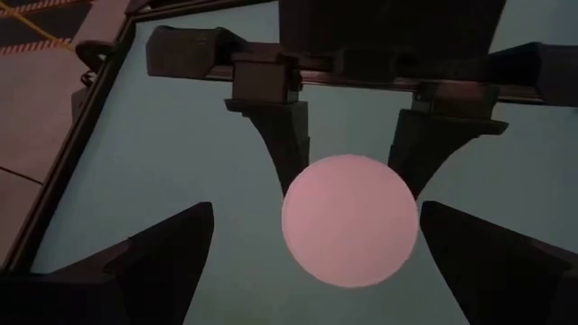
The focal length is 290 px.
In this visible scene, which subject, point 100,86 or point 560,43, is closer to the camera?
point 560,43

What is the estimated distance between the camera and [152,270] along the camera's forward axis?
0.069 metres

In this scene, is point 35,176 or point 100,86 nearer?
point 100,86

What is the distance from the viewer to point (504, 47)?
32.7 cm

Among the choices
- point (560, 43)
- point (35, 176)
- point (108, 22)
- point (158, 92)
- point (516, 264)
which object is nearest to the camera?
point (516, 264)

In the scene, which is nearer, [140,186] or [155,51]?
[155,51]

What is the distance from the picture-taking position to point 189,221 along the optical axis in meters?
0.088

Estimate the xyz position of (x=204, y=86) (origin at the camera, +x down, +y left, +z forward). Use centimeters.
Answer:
(-11.1, 12.3, 41.2)

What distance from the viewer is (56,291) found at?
45mm

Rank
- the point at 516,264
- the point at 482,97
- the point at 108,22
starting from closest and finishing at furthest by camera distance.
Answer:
the point at 516,264
the point at 482,97
the point at 108,22

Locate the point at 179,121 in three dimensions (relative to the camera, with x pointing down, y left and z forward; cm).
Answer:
(-5.9, 15.1, 39.4)

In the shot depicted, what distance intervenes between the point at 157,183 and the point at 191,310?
15.5cm

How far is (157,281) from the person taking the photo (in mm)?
72

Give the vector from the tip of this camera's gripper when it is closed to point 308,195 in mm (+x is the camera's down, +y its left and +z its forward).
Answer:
(-8, 4, -6)

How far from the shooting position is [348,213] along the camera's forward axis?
9.9 cm

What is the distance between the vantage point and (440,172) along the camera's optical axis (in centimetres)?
28.4

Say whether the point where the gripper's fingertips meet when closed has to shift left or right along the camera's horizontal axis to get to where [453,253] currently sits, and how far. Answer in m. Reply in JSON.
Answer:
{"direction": "right", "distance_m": 0.039}

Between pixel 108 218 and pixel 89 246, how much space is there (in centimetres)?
3.7

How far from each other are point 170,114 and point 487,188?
38.5 centimetres

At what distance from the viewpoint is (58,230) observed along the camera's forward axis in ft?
1.169

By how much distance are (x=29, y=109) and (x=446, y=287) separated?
2.598 meters

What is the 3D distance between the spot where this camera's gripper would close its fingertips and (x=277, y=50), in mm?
67

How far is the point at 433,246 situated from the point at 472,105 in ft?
0.187

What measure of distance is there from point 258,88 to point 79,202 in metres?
0.369

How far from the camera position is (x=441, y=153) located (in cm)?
12.6

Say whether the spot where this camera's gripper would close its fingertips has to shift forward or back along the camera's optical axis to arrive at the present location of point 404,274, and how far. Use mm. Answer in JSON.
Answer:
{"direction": "forward", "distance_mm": 141}

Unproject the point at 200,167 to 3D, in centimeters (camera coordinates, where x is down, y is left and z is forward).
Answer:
(0.3, 11.0, 35.2)
